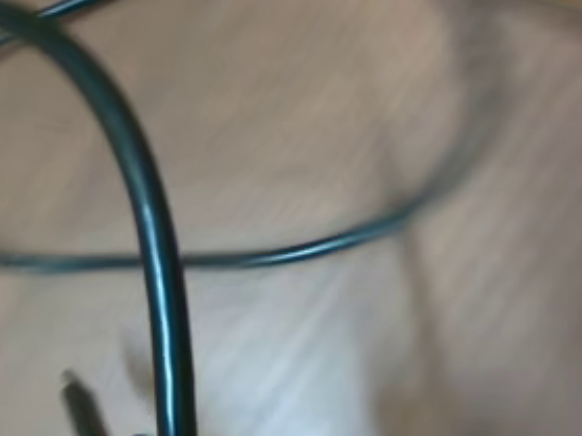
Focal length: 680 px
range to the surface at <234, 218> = 22 cm
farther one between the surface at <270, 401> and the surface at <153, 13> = The surface at <153, 13>
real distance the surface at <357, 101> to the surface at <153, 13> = 8 cm
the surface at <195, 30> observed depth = 24 cm
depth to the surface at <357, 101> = 22 cm
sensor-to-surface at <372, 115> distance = 22 cm
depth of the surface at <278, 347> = 21 cm
